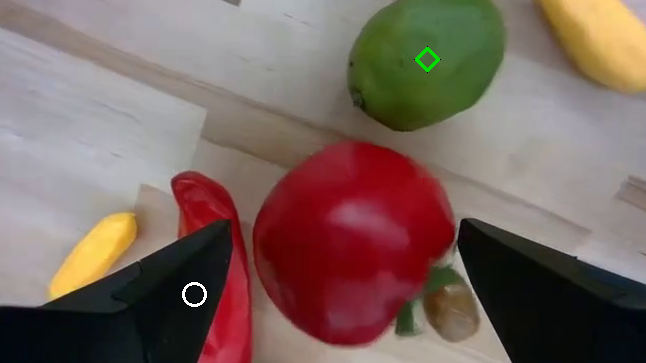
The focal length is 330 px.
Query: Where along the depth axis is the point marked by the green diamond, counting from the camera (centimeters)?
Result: About 10 cm.
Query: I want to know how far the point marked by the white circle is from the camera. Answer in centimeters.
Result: About 8 cm.
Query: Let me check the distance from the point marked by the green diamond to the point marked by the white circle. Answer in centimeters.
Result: About 9 cm.
